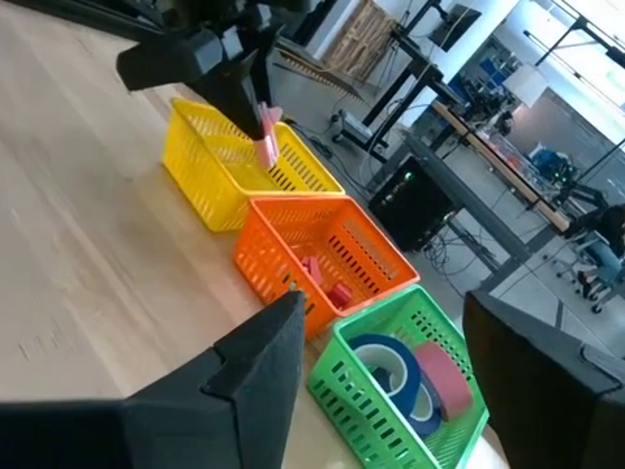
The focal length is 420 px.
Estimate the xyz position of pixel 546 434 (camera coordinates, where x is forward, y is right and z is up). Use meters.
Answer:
(0.067, 0.040, -0.034)

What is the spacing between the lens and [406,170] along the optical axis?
2645 mm

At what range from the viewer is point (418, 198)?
2.604 m

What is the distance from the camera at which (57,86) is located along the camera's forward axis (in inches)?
14.78

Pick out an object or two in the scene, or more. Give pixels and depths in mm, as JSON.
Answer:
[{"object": "blue tape roll", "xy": [389, 365], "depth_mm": 302}, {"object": "green basket", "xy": [374, 404], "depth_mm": 256}]

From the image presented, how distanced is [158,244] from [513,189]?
2.796 metres

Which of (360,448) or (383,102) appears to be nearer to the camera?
(360,448)

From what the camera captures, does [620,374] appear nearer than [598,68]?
Yes

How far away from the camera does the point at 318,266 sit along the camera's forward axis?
41.8 cm

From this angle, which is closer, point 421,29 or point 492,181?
point 492,181

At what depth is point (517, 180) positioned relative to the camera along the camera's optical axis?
2.511 meters

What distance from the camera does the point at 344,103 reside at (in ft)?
12.235

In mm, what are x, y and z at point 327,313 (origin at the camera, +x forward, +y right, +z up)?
(288, 11, -54)

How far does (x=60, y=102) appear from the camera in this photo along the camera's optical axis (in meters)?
0.362

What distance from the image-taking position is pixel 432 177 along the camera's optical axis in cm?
253.9

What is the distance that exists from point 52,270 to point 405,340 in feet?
0.923

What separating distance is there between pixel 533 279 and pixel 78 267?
12.309 feet

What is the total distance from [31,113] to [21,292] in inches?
6.58
